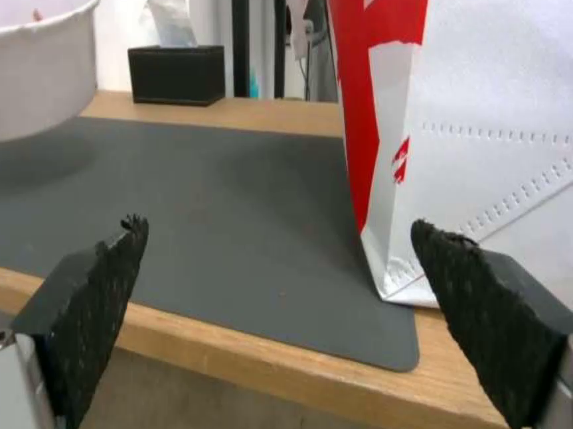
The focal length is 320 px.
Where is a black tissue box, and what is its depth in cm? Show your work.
Location: (180, 75)
Edges: (131, 76), (224, 75)
Size in pixels = sqrt((224 - 131)**2 + (76 - 75)**2) = 93 px
Real size ~ 22.7 cm
Distance = focal length * real size / size in pixels = 320 * 22.7 / 93 = 78.1 cm
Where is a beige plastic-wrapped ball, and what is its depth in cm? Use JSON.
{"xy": [16, 72], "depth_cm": 33.2}
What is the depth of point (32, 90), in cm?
34.8
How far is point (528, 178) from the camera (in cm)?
18.5
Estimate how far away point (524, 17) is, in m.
0.17
